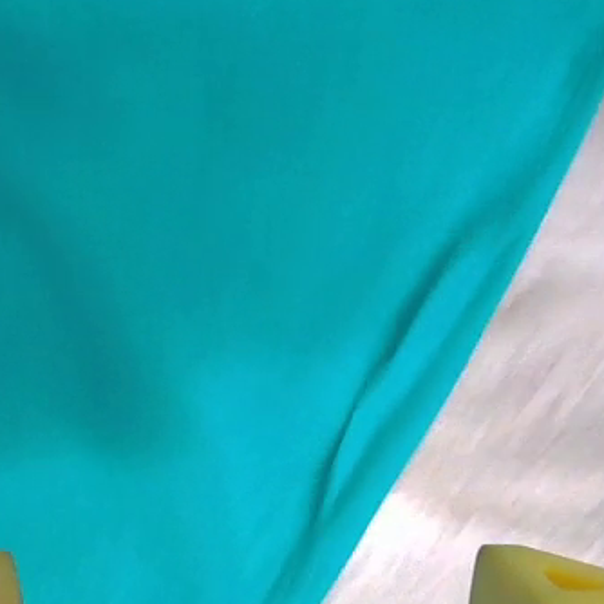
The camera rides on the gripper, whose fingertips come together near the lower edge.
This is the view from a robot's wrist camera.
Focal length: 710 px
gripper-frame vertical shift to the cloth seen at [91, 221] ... Up: 0.02 m
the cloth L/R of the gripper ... Left
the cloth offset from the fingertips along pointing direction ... 0.09 m
